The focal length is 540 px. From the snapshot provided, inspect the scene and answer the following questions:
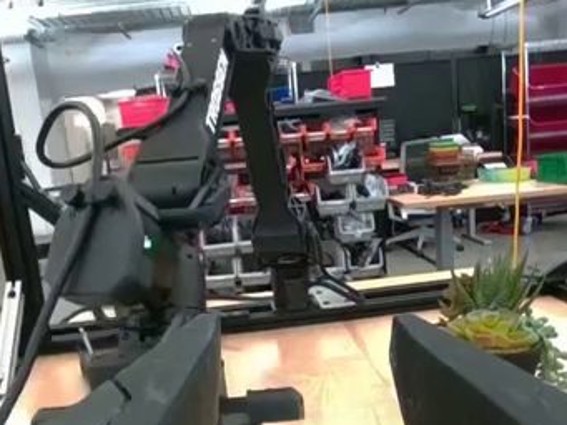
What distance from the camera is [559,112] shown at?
4.698 meters

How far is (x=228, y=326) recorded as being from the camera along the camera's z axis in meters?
0.724

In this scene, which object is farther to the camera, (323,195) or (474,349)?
(323,195)

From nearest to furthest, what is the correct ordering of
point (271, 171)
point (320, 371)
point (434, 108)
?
point (320, 371)
point (271, 171)
point (434, 108)

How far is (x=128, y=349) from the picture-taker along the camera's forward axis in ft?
1.201

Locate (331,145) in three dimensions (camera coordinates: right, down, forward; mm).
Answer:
(198, -281, 2312)

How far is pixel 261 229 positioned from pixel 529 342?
0.353m

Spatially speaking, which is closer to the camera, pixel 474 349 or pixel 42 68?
pixel 474 349

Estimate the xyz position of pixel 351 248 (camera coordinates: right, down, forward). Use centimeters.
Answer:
(29.5, 16.0, 239.0)

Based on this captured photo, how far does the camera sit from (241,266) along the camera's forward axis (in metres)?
2.301

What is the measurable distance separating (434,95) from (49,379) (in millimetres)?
4726

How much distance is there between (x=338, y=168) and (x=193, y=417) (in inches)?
88.09

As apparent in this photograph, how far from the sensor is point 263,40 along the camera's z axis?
1.922ft

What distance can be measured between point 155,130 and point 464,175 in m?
2.591

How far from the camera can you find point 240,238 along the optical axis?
228.9cm

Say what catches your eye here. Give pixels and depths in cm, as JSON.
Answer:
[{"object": "potted plant", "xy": [496, 317], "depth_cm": 48.4}]

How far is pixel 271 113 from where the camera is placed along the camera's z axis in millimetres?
637

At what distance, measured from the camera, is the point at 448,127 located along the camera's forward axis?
4948 millimetres
